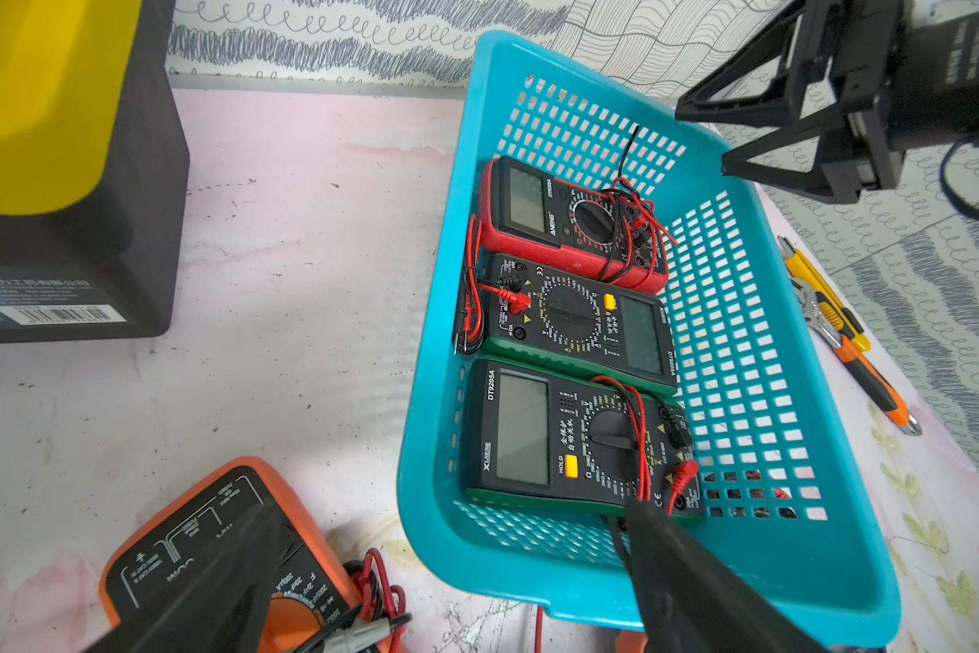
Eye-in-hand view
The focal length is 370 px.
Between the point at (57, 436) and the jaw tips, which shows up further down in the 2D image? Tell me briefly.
In the 2D image, the jaw tips appear further down.

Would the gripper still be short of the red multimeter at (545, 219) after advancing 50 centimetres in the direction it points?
No.

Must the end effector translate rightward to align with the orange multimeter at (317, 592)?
No.

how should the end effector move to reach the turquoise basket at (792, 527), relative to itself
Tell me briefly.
20.3 centimetres right, 11.6 centimetres down and 8.0 centimetres forward.

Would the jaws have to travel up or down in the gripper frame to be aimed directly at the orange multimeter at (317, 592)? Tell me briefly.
It's down in the gripper's frame.

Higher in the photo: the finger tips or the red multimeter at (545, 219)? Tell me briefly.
In the photo, the red multimeter at (545, 219) appears higher than the finger tips.

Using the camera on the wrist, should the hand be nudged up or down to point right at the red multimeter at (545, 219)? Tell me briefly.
The answer is up.

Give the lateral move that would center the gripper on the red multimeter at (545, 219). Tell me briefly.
8.0 centimetres right, roughly.

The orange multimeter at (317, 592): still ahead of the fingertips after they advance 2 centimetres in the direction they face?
Yes.

